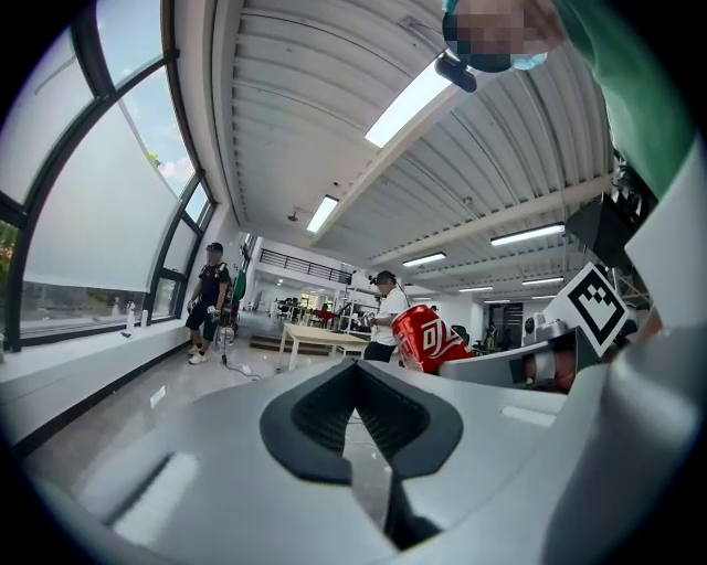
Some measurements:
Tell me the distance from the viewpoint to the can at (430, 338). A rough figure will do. Approx. 16 centimeters
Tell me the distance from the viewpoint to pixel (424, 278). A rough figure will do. Approx. 503 centimeters
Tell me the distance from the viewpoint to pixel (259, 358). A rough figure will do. Approx. 253 centimeters
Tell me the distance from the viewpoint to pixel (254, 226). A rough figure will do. Approx. 373 centimeters
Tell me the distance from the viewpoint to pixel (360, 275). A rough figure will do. Approx. 495 centimeters
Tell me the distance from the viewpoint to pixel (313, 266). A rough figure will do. Approx. 516 centimeters
